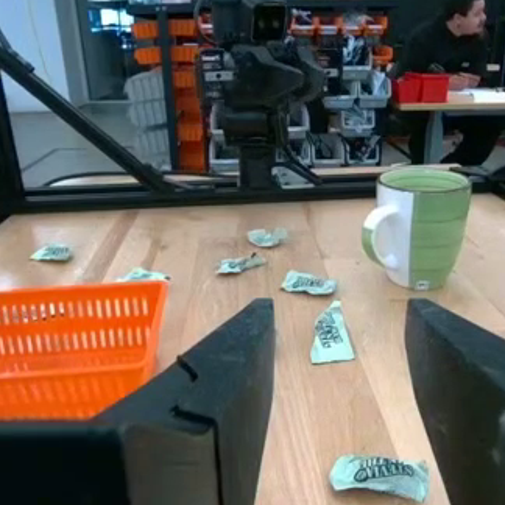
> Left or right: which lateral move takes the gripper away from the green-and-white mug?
left
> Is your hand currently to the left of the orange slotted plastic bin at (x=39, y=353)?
no
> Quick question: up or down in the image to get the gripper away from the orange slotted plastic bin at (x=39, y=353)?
up
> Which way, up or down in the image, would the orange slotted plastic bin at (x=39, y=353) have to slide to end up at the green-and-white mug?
up
